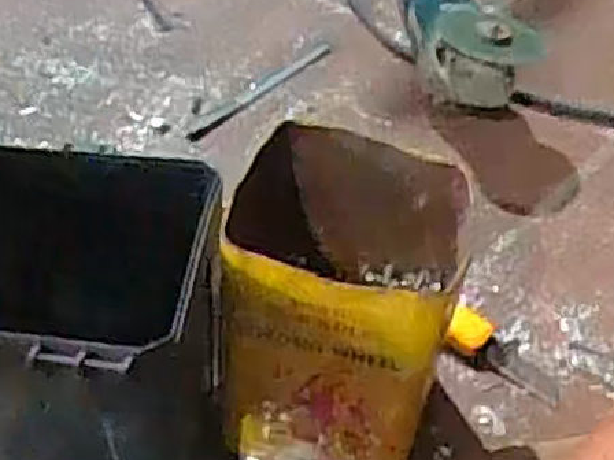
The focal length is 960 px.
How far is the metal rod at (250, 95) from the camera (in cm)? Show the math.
Endpoints: (185, 138), (326, 44)
Real span ≈ 15.2 cm
Span in pixels = √((326 − 185)² + (138 − 44)²) = 169 px
Depth = focal length × real span ÷ span in pixels = 960 × 15.2 ÷ 169 = 86.3 cm
